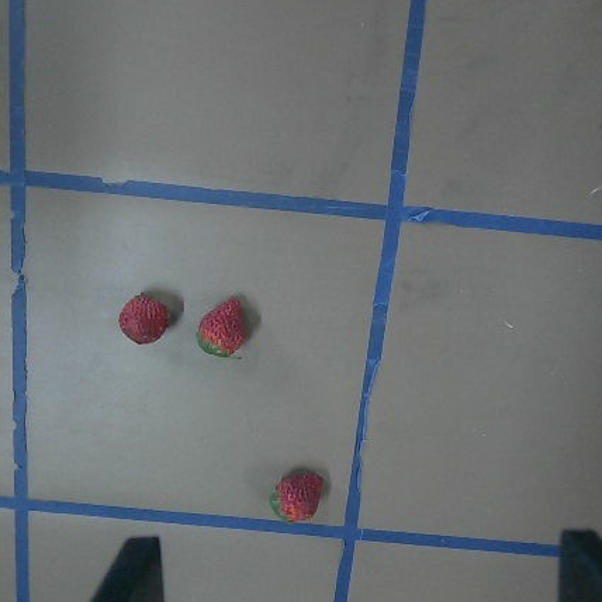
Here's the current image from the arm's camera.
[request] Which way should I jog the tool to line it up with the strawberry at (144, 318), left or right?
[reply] Left
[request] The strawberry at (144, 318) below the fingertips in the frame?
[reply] No
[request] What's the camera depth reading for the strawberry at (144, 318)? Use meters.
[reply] 0.413 m
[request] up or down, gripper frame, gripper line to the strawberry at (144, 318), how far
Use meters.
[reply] Up by 0.029 m
